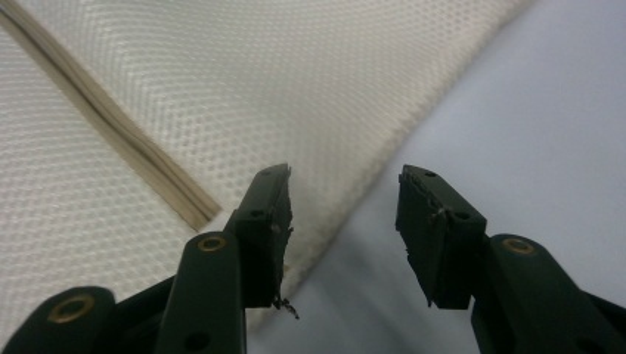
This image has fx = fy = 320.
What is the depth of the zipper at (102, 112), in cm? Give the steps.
Real size ~ 1.4 cm
Edges: (92, 123), (114, 101)
Apparent size = sqrt((114 - 92)**2 + (123 - 101)**2) = 31 px
Depth = focal length * real size / apparent size = 320 * 1.4 / 31 = 14.5 cm
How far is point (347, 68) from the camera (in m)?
0.159
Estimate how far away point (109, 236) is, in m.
0.122
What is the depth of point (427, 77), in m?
0.157
